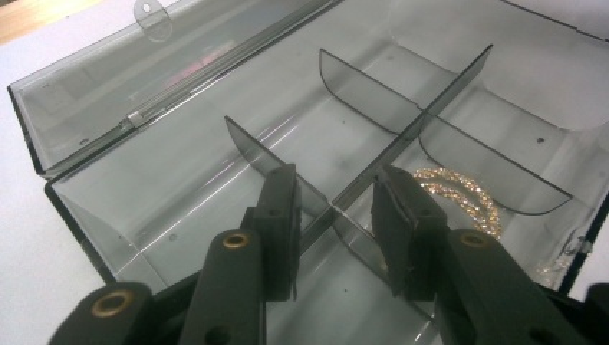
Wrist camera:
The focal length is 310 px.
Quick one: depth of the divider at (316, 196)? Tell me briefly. I'd estimate 11.1 centimeters.
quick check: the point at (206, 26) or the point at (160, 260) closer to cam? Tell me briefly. The point at (160, 260) is the nearer one.
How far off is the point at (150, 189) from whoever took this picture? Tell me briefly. About 14.1 centimeters from the camera.
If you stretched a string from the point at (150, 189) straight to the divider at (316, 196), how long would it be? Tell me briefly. About 8.0 centimeters, straight-line.
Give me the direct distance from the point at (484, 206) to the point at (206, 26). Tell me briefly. Around 19.5 centimeters.
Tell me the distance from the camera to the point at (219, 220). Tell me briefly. The camera is 13.2 centimeters from the point at (219, 220).
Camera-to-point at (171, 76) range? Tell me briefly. Maybe 18.1 centimeters.
